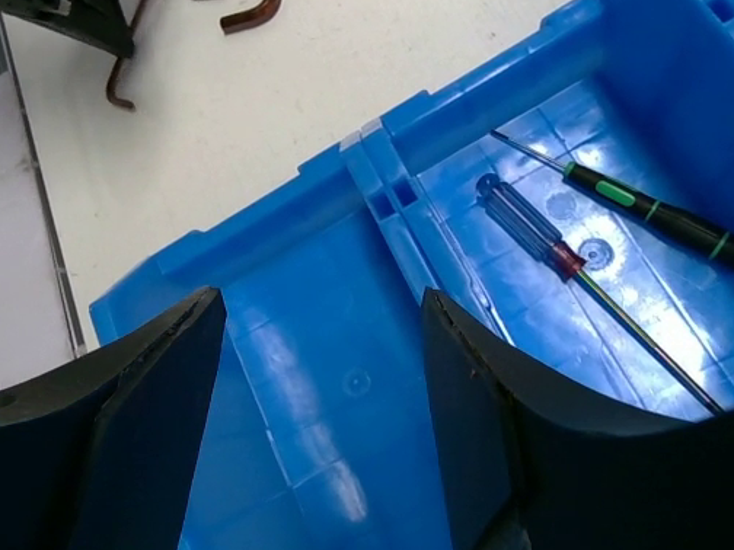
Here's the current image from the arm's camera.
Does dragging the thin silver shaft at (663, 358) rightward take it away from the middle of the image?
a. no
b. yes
b
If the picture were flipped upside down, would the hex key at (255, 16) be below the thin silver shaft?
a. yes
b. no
a
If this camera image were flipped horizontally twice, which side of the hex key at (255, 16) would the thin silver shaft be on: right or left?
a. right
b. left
a
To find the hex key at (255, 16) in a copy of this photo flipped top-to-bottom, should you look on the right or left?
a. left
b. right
a
